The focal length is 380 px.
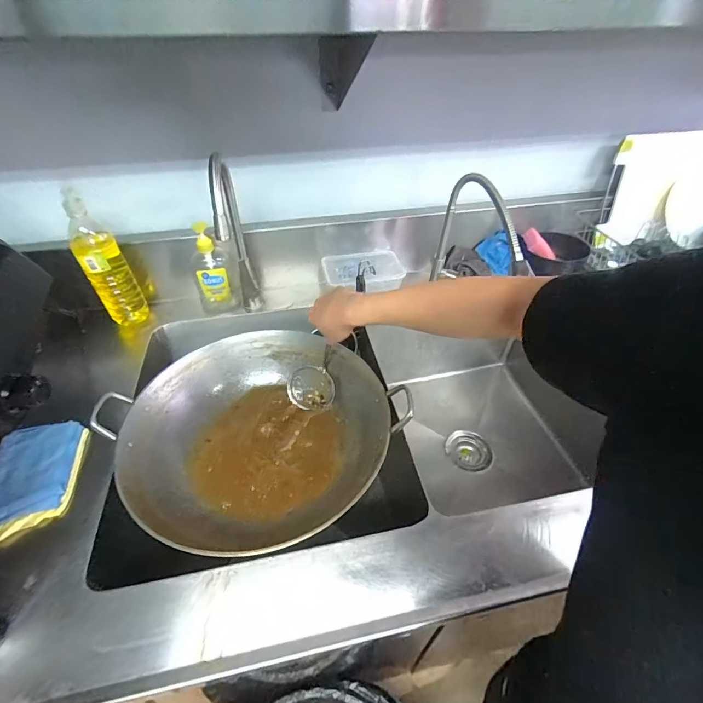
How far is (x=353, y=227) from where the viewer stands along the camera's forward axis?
0.85 metres

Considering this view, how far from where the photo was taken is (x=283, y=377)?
78.6 cm

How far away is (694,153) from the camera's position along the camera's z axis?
89.7 centimetres

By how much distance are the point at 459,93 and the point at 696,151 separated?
0.58 meters

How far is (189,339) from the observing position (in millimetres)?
828

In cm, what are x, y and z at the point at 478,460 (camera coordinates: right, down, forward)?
(30.7, 26.3, 92.3)

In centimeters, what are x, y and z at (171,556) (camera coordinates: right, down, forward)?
(-22.6, 25.8, 47.9)

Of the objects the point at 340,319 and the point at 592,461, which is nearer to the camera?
the point at 340,319

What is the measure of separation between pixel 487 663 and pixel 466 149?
1.28 metres

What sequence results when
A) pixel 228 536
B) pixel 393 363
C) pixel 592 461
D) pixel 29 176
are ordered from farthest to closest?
pixel 393 363, pixel 592 461, pixel 29 176, pixel 228 536

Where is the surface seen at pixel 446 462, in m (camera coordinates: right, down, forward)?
(0.229, 0.268, 0.917)

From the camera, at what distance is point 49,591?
466 mm

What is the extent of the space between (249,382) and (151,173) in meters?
0.47

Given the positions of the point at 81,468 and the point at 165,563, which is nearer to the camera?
the point at 165,563

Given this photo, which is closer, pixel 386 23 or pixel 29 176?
pixel 386 23

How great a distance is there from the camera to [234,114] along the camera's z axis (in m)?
0.84

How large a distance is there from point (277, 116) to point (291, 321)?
456 millimetres

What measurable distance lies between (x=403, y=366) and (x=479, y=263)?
13.18 inches

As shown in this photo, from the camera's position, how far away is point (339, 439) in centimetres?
70.1

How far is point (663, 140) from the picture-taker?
2.842ft

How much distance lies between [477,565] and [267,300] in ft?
2.21

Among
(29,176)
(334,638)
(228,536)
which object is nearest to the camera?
(334,638)

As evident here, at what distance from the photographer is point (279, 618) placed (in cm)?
43.5
